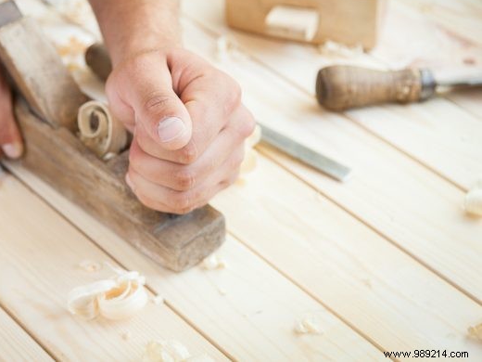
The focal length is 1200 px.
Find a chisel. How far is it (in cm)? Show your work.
Position in the image: (267, 133)
Edge pixels: (85, 53), (347, 174)
Apparent size = sqrt((347 - 85)^2 + (174 - 53)^2) = 289 px
True size ≈ 21.0 cm
Distance from the camera = focal length * true size / apparent size = 1200 * 21.0 / 289 = 87.2 cm
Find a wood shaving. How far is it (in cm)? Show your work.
Position in the image: (109, 297)
Edge pixels: (68, 306), (145, 290)
Apparent size = sqrt((145 - 68)^2 + (306 - 290)^2) = 79 px
True size ≈ 5.1 cm
Distance from the camera = focal length * true size / apparent size = 1200 * 5.1 / 79 = 77.5 cm
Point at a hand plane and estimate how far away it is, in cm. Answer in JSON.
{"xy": [75, 159], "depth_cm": 80.7}
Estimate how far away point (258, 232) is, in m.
0.817
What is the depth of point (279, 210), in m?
0.832
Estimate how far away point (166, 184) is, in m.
0.747
